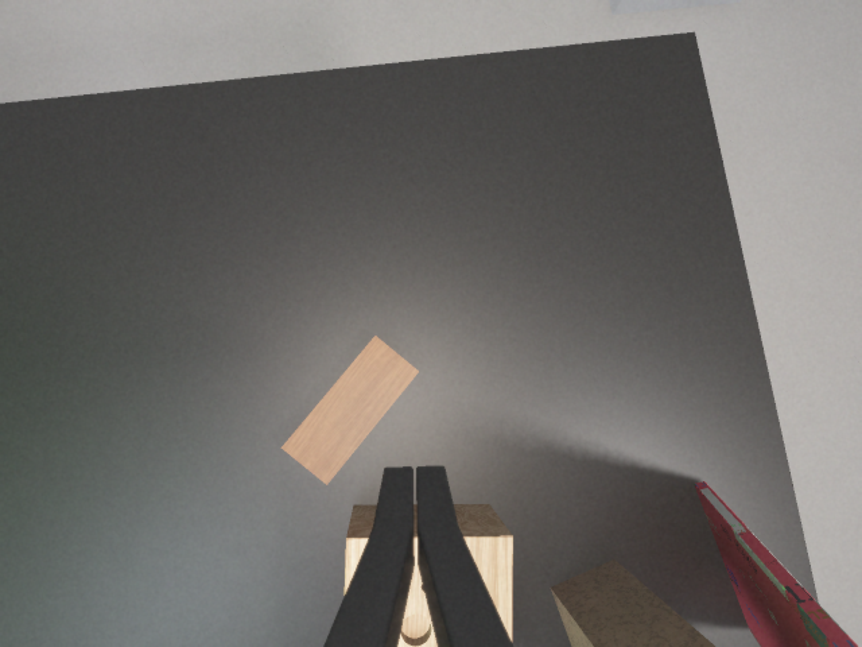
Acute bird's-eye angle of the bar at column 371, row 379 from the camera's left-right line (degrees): 51
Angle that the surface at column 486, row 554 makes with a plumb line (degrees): 90
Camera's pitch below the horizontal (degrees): 83
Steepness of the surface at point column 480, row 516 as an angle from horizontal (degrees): 90
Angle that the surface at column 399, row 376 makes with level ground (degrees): 0
